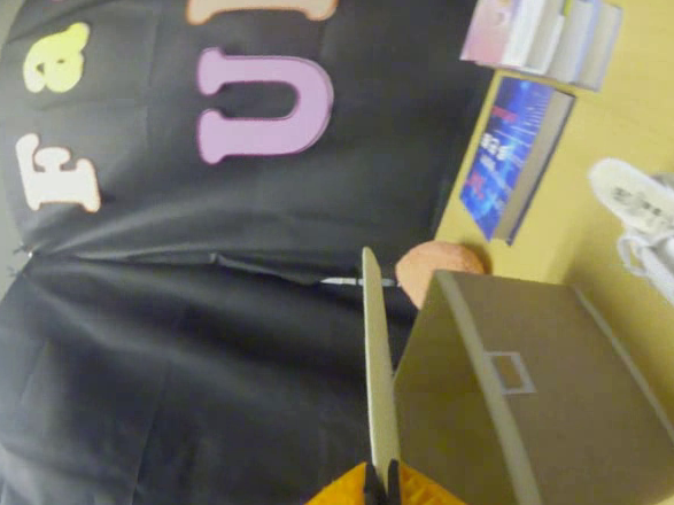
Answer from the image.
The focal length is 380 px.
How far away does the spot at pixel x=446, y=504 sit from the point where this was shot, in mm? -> 87 mm or so.
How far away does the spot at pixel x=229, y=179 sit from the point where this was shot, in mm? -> 925 mm or so.
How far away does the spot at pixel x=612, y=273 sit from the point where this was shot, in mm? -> 301 mm or so.
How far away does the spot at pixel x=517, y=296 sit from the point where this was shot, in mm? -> 309 mm or so.
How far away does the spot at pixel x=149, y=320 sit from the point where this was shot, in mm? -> 864 mm or so.
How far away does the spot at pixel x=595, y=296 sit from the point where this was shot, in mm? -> 321 mm or so.
